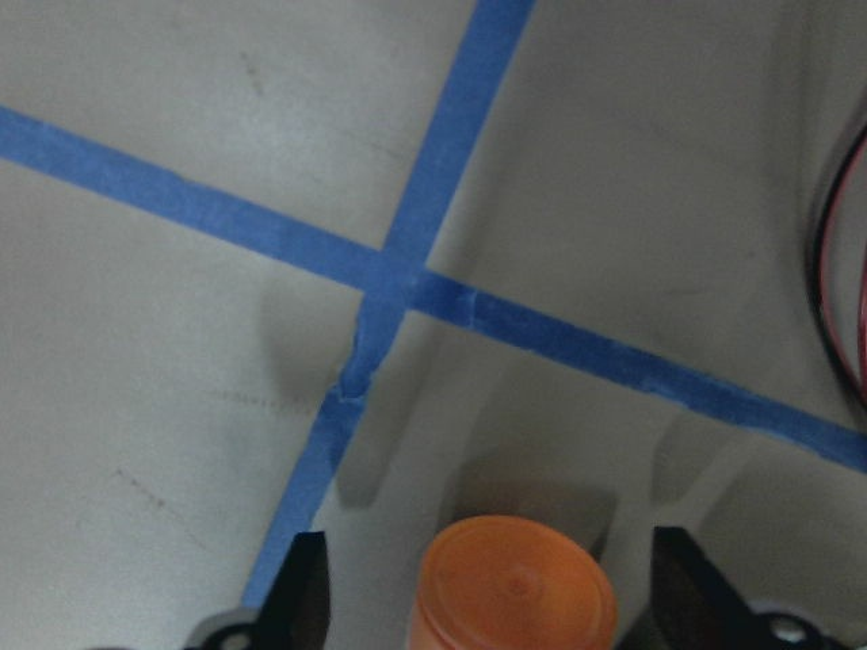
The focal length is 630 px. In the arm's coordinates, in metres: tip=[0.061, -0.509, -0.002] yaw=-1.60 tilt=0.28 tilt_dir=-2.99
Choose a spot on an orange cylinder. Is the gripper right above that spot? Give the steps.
Orange cylinder: pixel (507, 582)
Going straight down, the gripper lands at: (485, 552)
Error right in the picture ≈ 0.003 m
Error up in the picture ≈ 0.004 m
Picture right, in the arm's axes = (cos(yaw), sin(yaw)) = (cos(-1.60), sin(-1.60)) = (-0.029, -1.000)
Picture up, in the arm's axes = (-sin(yaw), cos(yaw)) = (1.000, -0.029)
Move = error right × picture right + error up × picture up = 0.003 × (-0.029, -1.000) + 0.004 × (1.000, -0.029) = (0.004, -0.003) m
Goal = tip + move = (0.061, -0.509) + (0.004, -0.003) = (0.065, -0.512) m
Length of the move = √(0.004² + (-0.003)²) = 0.005 m
Lined up (within 0.02 m)? 0.005 < 0.02, so yes
